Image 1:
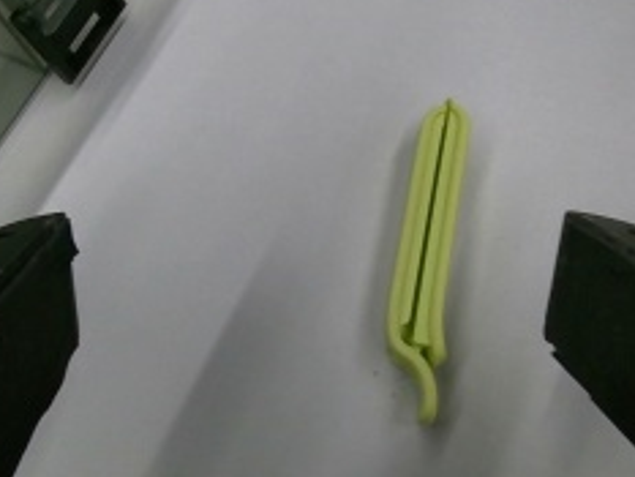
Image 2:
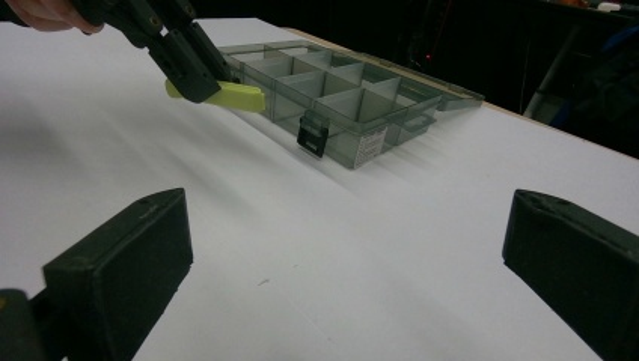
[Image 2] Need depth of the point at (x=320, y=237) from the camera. 193 mm.
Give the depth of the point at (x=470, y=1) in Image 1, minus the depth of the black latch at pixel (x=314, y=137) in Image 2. -102 mm.
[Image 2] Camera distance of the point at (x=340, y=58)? 378 mm.
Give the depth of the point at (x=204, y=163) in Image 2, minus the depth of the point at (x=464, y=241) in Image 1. 104 mm.
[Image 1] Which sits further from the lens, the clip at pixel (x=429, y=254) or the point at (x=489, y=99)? The point at (x=489, y=99).
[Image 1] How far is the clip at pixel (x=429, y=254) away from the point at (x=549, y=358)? 33 mm.
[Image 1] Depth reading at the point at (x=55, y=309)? 87 mm.
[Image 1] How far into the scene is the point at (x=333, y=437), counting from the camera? 121 mm.
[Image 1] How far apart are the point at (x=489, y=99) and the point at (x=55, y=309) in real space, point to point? 108 mm.
